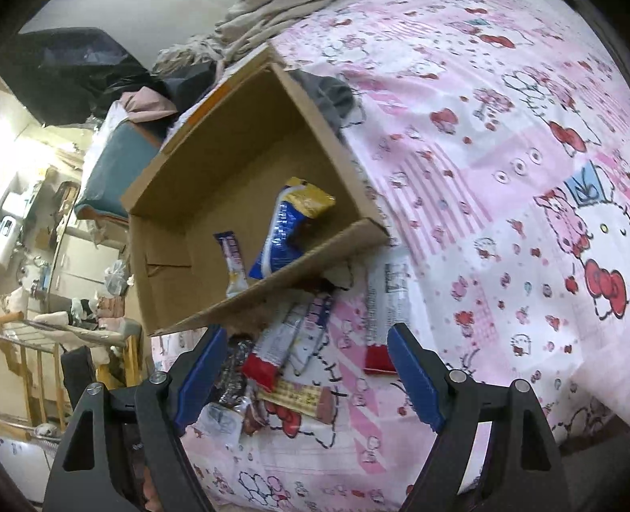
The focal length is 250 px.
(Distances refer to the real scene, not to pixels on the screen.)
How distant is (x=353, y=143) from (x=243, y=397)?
1.021 feet

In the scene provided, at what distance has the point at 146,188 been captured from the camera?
0.837ft

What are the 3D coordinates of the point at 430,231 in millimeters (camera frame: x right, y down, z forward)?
(98, -21, 193)

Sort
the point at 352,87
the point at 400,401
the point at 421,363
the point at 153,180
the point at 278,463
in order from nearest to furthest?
the point at 421,363 → the point at 400,401 → the point at 278,463 → the point at 153,180 → the point at 352,87

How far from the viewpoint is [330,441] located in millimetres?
181

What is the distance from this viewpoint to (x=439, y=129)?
20.2 centimetres

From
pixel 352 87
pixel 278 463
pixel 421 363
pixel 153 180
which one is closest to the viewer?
pixel 421 363

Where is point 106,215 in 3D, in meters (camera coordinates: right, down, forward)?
(-0.547, -0.111, 0.474)

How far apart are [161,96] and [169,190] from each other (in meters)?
0.863

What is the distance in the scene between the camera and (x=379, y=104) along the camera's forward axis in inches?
9.85

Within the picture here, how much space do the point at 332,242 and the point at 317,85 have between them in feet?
0.826

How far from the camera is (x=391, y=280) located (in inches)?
7.61

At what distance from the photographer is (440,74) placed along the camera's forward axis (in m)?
0.212

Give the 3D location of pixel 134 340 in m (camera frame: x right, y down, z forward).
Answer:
(-1.162, 0.539, 1.212)

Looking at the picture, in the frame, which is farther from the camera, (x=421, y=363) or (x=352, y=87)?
(x=352, y=87)

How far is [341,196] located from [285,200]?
57 mm

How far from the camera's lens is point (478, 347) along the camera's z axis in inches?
5.85

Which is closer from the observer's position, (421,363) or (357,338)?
(421,363)

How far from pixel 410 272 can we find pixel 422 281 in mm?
14

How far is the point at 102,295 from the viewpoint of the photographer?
1.696 m

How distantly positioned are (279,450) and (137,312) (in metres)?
1.964

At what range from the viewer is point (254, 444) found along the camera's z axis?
0.709 feet

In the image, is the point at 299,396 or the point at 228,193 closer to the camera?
the point at 299,396
